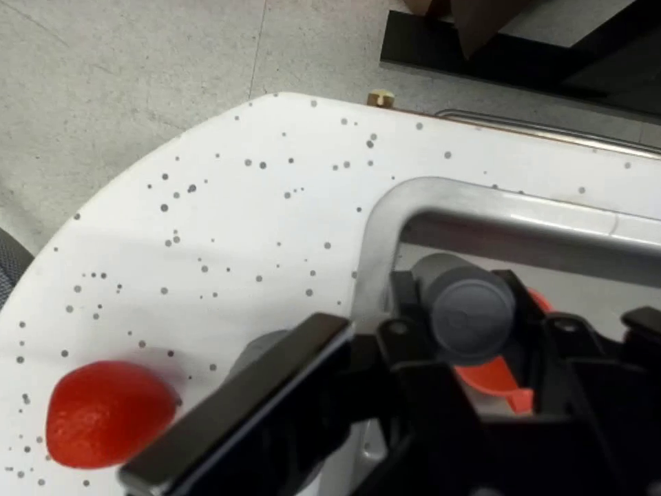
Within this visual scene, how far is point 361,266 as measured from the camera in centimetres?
22.1

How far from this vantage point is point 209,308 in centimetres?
23.0

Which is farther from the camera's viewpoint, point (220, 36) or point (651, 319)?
point (220, 36)

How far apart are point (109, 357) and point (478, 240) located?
19.6 centimetres

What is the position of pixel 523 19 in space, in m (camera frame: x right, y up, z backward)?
(0.288, 0.341, -0.733)

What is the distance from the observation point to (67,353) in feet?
0.775

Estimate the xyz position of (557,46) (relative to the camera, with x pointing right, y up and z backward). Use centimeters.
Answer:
(33.6, 29.9, -72.3)

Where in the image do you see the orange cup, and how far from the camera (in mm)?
(494, 377), 242 mm

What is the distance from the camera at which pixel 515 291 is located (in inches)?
6.04

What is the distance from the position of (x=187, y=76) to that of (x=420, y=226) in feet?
1.997

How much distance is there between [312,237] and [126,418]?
4.13 inches

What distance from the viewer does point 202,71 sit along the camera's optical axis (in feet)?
2.537

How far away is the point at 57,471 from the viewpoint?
0.241m

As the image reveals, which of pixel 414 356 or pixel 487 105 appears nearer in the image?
pixel 414 356

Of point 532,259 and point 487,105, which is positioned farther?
point 487,105

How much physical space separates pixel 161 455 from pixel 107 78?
818mm

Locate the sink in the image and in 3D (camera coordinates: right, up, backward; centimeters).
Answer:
(518,200), at (8.2, 2.1, -21.6)

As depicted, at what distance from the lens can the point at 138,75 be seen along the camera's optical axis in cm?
78.2

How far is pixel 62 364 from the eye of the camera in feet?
0.777
